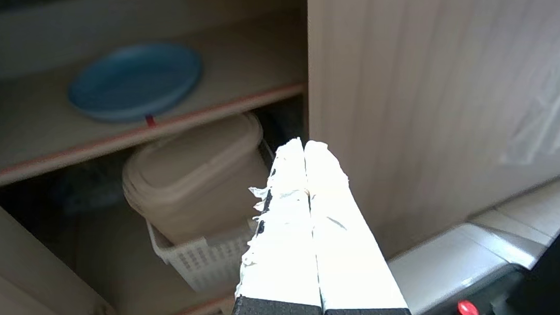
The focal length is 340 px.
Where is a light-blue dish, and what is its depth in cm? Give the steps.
Position in the image: (134, 81)
Endpoints: (70, 102), (201, 63)
Apparent size = sqrt((201 - 70)^2 + (102 - 63)^2) = 137 px
Actual size: about 19.4 cm
Depth = focal length * actual size / apparent size = 340 * 19.4 / 137 = 48.1 cm
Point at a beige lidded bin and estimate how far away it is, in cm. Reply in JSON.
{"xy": [192, 180], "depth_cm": 51.5}
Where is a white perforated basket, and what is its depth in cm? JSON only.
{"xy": [196, 259], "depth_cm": 61.3}
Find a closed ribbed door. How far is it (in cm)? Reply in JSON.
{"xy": [409, 96], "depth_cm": 42.1}
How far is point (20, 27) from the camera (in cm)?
54.2
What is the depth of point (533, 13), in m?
0.401
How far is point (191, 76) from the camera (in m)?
0.492
